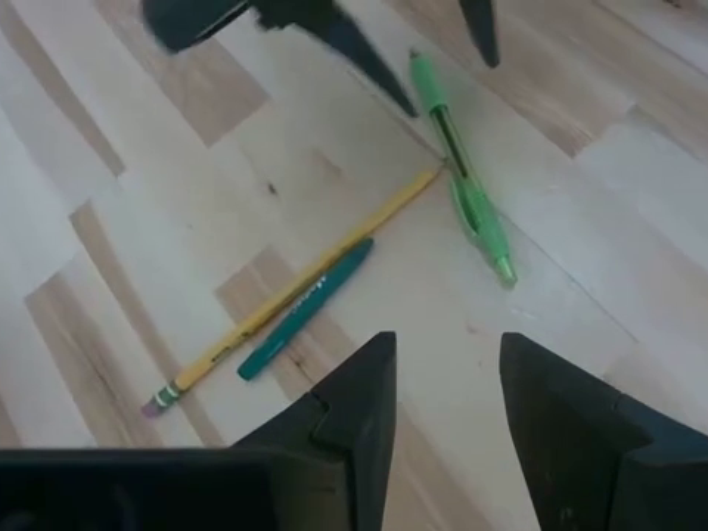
Question: If a scanner bar swept this photo starting at its right side, which would it pass over later, the dark teal pen at pixel column 309, row 304 or the green pen at pixel column 477, row 211?
Answer: the dark teal pen

Question: From the camera's view, the space between the green pen at pixel column 477, row 211 and the dark teal pen at pixel column 309, row 304 lies on which side of the dark teal pen at pixel column 309, row 304, right or left?
Answer: right

